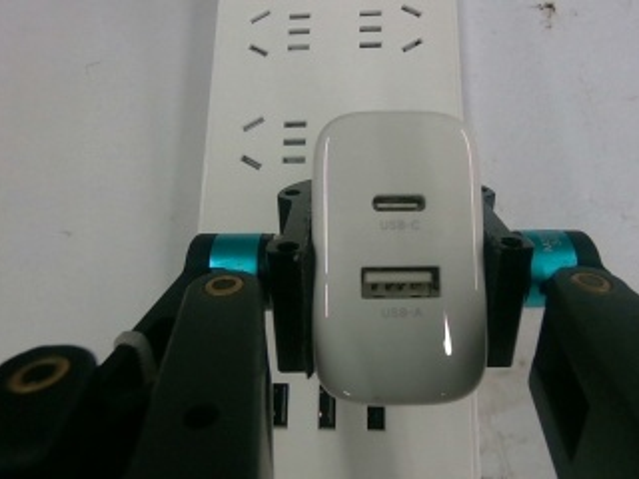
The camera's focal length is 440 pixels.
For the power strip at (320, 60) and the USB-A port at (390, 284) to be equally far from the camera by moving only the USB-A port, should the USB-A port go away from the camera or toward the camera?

away from the camera

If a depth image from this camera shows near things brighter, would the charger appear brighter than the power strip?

yes

